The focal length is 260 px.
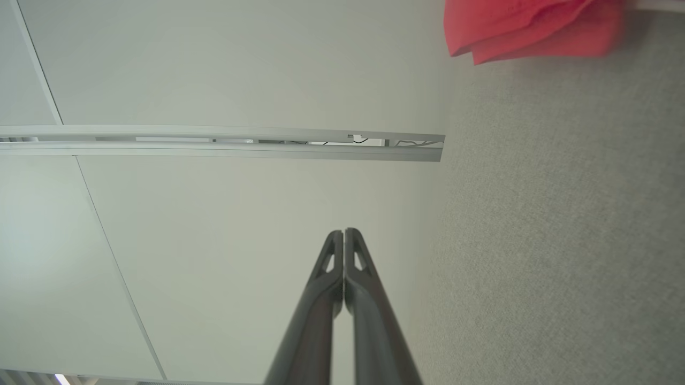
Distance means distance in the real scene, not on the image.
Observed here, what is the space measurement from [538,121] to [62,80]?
0.986 metres

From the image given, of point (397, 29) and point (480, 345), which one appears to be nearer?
point (480, 345)

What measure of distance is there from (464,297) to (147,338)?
1151 mm

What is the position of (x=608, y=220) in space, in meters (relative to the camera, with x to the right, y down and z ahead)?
(0.134, 0.004, 0.129)

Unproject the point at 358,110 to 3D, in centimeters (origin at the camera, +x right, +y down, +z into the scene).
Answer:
(3.9, -25.2, 64.7)

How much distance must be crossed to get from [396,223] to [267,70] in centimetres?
51.0

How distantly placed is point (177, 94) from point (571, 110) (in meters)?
0.762

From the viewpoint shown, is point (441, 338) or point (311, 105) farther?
point (311, 105)

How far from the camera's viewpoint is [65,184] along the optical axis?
72.0 centimetres

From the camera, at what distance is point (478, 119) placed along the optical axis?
10.55 inches

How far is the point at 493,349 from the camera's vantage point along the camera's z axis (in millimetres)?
217

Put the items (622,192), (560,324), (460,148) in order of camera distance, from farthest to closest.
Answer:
1. (460,148)
2. (560,324)
3. (622,192)

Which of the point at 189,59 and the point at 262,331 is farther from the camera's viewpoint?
the point at 262,331

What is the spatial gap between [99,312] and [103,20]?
908 mm

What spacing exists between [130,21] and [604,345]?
908 mm

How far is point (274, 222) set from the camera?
0.768m

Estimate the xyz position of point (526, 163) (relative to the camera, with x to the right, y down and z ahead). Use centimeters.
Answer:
(13.4, -3.6, 19.0)

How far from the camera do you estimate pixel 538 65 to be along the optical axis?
0.183m

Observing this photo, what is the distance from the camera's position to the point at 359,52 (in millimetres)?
595

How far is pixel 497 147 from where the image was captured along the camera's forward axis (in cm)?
22.8

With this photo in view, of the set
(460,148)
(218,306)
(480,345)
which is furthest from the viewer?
(218,306)

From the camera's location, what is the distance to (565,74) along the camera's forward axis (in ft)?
0.520

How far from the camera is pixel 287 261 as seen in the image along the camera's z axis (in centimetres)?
81.7
